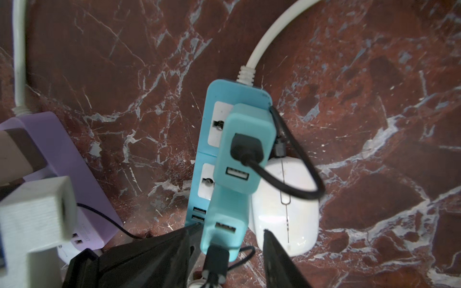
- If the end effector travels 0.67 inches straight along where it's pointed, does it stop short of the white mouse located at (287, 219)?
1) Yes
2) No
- 1) Yes
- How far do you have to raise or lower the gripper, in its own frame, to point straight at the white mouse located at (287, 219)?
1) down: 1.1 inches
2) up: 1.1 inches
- 1) down: 1.1 inches
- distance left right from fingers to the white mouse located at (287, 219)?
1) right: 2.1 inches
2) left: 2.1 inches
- 1) right: 2.1 inches
